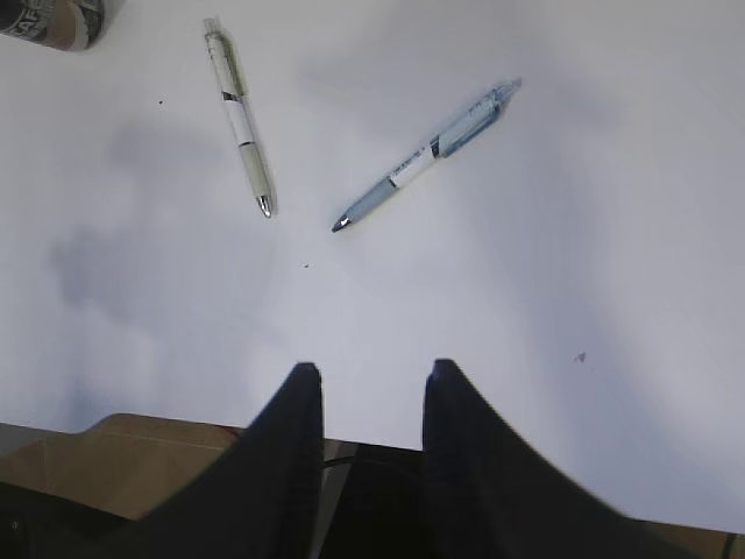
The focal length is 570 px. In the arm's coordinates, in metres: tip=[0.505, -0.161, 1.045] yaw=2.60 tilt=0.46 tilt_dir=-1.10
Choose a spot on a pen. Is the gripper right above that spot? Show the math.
Pen: at (484, 113)
Spot straight below the gripper: (520, 225)
Gap right in the image ~ -0.024 m
Gap up in the image ~ 0.067 m
Image right, in the arm's axes = (cos(yaw), sin(yaw)) = (cos(2.60), sin(2.60)) = (-0.857, 0.516)
Image up, in the arm's axes = (-sin(yaw), cos(yaw)) = (-0.516, -0.857)
Move = gap right * image right + gap up * image up = -0.024 * (-0.857, 0.516) + 0.067 * (-0.516, -0.857) = (-0.014, -0.070) m
Target = tip + move = (0.505, -0.161) + (-0.014, -0.070) = (0.491, -0.231) m
Distance to move = sqrt((-0.014)**2 + (-0.070)**2) = 0.071 m
Lined up (within 0.02 m)? 0.071 >= 0.02, so no
